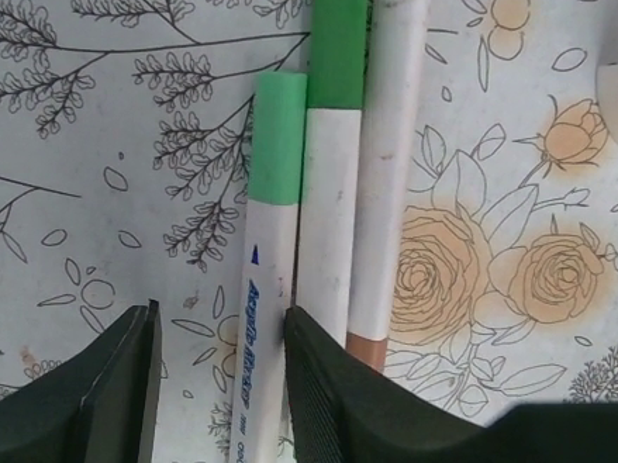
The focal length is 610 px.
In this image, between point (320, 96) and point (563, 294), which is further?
point (563, 294)

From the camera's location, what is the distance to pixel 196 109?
0.144 m

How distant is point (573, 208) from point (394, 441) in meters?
0.130

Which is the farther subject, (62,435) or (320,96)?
(320,96)

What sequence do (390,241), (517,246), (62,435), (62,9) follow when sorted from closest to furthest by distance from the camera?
1. (62,435)
2. (62,9)
3. (390,241)
4. (517,246)

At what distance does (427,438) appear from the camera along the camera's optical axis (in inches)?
2.72

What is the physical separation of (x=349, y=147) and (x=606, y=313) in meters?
0.097

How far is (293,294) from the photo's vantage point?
0.505 feet

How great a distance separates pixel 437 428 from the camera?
7.5 cm

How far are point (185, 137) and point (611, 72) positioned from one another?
109 millimetres

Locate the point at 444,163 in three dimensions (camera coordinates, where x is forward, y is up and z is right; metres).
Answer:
(0.163, 0.017, 0.034)

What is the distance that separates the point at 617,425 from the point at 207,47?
12.6 cm

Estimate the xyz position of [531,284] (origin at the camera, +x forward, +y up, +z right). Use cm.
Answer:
(17.7, -1.5, 6.1)

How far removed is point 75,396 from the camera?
0.082 m

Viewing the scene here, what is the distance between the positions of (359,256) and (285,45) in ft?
0.178

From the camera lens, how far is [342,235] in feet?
0.483

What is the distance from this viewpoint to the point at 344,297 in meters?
0.152

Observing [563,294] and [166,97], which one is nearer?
[166,97]

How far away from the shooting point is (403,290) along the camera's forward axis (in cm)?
16.8

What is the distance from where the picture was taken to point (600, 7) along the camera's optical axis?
0.541ft

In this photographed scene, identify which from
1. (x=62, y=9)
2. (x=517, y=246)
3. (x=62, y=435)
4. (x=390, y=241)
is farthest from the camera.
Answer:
(x=517, y=246)

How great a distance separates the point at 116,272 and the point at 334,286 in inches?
2.13

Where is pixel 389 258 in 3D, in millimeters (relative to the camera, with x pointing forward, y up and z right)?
(153, -7, 19)
